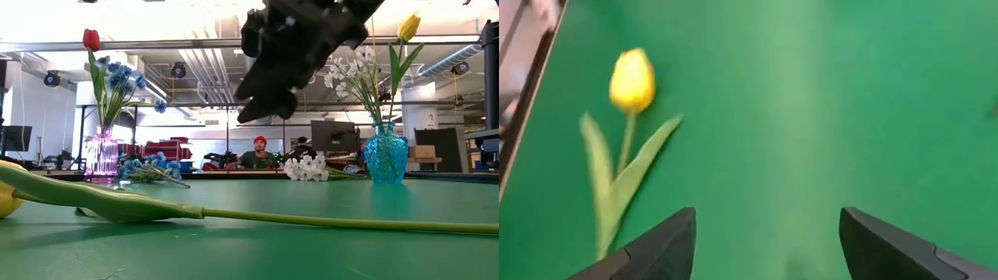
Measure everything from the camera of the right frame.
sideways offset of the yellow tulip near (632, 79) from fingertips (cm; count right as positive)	-10.5
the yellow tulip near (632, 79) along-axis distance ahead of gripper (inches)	6.8
